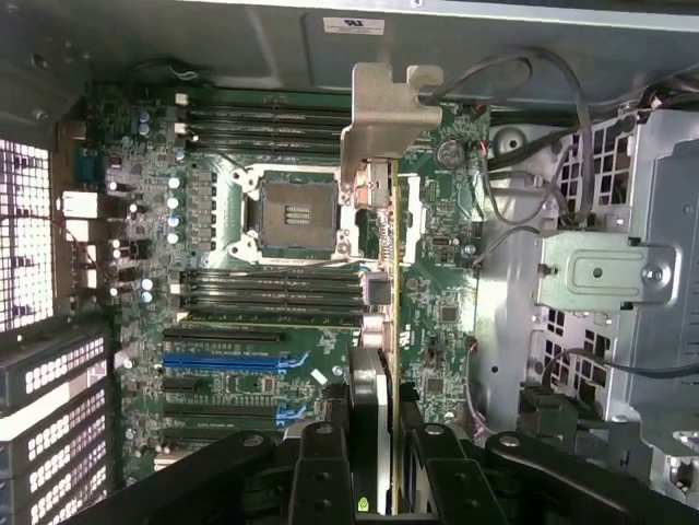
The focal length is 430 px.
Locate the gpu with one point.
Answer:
(383, 286)

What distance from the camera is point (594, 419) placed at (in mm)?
276

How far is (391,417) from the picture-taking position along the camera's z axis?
0.429 feet

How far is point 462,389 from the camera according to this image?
34.7 centimetres

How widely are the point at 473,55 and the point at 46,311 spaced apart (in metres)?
0.32

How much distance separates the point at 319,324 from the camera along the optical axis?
1.028 feet

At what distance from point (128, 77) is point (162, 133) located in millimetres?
43

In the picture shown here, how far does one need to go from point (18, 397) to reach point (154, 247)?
132 millimetres

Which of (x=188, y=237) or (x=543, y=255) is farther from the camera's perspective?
(x=188, y=237)

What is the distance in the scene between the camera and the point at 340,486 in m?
0.08

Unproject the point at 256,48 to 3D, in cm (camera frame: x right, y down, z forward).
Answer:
(-5.4, -12.8, 25.0)

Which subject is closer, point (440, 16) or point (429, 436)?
point (429, 436)

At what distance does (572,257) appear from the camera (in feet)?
0.84

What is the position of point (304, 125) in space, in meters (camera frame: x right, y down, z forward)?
(-0.033, -0.106, 0.319)

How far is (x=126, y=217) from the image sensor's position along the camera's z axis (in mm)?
324

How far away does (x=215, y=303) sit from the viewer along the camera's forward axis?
13.02 inches

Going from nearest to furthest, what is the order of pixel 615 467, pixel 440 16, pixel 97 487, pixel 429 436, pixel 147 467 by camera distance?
pixel 429 436
pixel 440 16
pixel 615 467
pixel 97 487
pixel 147 467

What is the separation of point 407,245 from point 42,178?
0.804 ft
